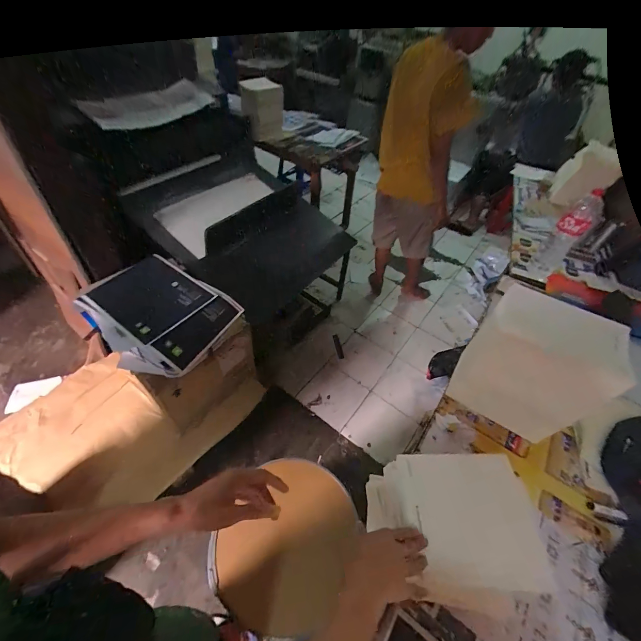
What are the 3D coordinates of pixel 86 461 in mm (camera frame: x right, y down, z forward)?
(-1009, 606, 1324)

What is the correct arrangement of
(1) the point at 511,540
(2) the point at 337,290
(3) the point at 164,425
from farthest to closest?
(2) the point at 337,290
(3) the point at 164,425
(1) the point at 511,540

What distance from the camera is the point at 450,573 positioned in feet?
1.81

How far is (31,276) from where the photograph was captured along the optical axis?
183.8 centimetres

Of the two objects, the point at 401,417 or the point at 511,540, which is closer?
the point at 511,540

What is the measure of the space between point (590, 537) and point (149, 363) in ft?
4.27

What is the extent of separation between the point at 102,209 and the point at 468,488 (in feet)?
4.64

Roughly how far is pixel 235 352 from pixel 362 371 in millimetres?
889

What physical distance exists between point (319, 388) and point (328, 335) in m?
0.39

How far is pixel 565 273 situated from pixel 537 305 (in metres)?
0.80

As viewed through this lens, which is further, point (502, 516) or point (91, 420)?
point (91, 420)

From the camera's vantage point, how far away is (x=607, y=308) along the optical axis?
1.14 metres

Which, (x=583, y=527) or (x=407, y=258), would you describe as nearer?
(x=583, y=527)

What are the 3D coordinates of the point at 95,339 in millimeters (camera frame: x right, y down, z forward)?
(-1282, 107, 1748)

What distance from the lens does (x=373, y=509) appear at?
576 millimetres

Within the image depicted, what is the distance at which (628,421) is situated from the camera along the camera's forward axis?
77.9 cm

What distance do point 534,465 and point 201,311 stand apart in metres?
1.04

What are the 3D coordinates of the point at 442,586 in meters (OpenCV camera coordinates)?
(0.214, 0.466, 0.539)

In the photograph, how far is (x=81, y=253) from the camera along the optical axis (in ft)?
4.15

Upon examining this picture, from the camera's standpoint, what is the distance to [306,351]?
192.8 cm

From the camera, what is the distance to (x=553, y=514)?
0.64 meters

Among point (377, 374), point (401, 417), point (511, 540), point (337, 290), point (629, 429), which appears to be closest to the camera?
point (511, 540)

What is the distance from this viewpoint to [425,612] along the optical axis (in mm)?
521
